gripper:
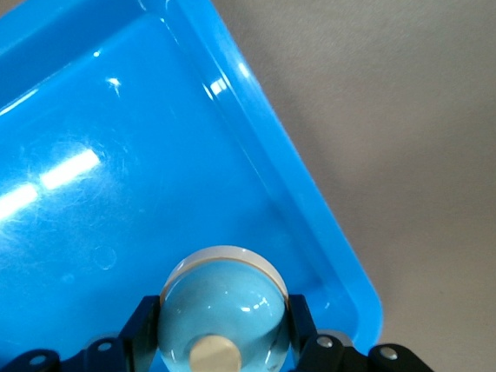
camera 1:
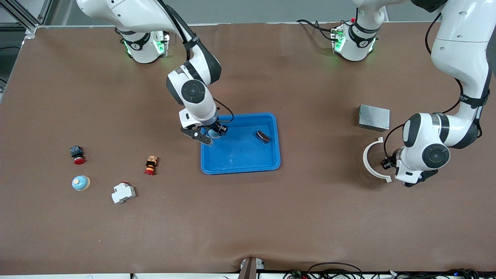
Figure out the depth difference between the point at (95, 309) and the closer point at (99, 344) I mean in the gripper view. 11.0 centimetres
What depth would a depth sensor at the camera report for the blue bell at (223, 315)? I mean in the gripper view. 12.8 centimetres
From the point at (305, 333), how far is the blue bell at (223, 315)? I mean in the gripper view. 3.1 centimetres
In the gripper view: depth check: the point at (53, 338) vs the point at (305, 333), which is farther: the point at (53, 338)
